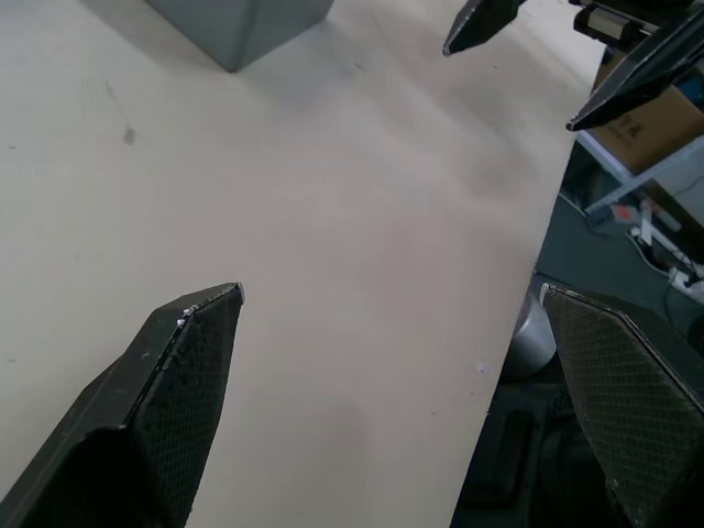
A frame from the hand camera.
Input: So how far away from us is the spot at pixel x=420, y=224 in this picture?
Output: The spot at pixel x=420, y=224 lies at roughly 7.4 inches from the camera.
Input: Check if the spot at pixel x=505, y=281 is closer to camera than the spot at pixel x=201, y=463. (Y/N)
Output: N
Input: For this image, determine the depth of the spot at pixel x=34, y=426.
Output: In this image, the depth of the spot at pixel x=34, y=426 is roughly 3.9 inches.
Input: Tell me the distance from the viewpoint to the spot at pixel x=392, y=158.
Output: Seen from the camera, the spot at pixel x=392, y=158 lies at a depth of 7.7 inches.
Input: How far off is the spot at pixel x=392, y=158 from the spot at pixel x=420, y=224?
Output: Measured point to point, the spot at pixel x=420, y=224 and the spot at pixel x=392, y=158 are 1.3 inches apart.
